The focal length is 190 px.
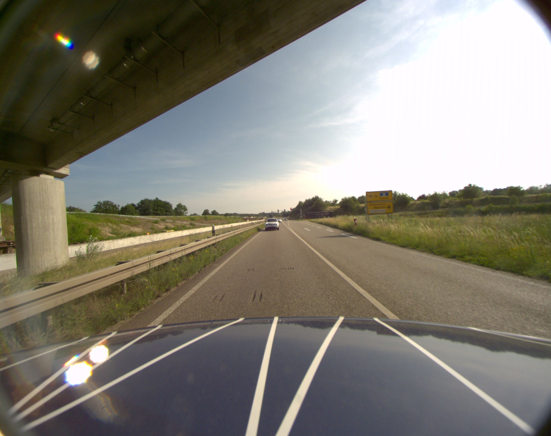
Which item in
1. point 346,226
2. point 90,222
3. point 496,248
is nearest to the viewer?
point 496,248

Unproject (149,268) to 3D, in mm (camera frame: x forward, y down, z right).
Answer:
(4194, 1050, -2756)

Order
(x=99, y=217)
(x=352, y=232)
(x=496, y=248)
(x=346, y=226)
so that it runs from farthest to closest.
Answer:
(x=99, y=217), (x=346, y=226), (x=352, y=232), (x=496, y=248)

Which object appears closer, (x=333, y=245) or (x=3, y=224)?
(x=333, y=245)

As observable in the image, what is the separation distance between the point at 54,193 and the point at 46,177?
99 cm

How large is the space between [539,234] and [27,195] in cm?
2250

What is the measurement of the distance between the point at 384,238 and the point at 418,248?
10.1 feet

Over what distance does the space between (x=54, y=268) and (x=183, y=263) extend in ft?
32.1

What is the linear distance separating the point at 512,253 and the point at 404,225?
6928 millimetres

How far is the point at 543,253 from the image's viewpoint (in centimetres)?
536

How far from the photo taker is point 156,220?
76013 mm

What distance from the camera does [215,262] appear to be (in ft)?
23.1

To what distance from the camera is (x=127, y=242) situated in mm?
41152

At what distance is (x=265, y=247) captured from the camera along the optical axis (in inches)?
426

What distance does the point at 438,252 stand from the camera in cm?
771

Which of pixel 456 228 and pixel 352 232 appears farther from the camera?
pixel 352 232

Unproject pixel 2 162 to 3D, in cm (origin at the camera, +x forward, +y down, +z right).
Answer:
(860, -255, -1218)

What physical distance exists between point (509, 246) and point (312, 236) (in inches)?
416

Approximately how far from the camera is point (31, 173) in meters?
10.1

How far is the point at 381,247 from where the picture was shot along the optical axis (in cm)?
963

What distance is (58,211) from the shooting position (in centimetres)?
1072

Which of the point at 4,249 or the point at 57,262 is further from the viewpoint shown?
the point at 4,249

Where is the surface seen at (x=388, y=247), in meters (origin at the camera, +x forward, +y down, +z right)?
(9.73, 1.35, 5.65)
